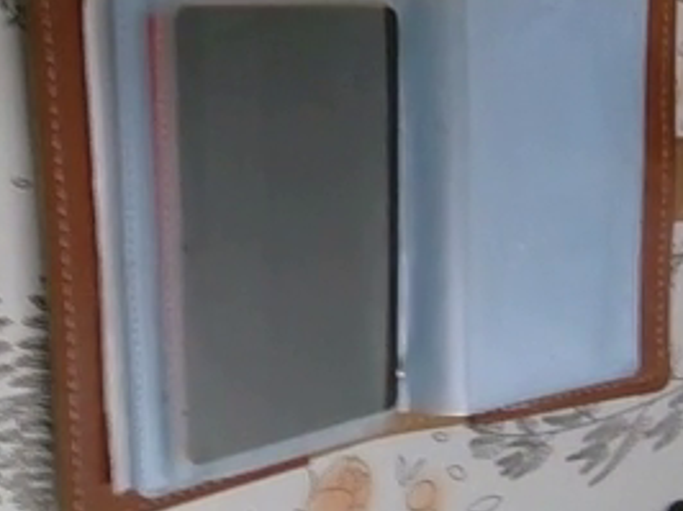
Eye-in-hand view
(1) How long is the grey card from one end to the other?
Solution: Estimated 8.5 cm.
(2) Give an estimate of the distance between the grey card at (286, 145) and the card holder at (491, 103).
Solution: About 5.0 cm.
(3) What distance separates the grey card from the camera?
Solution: About 19.3 cm.
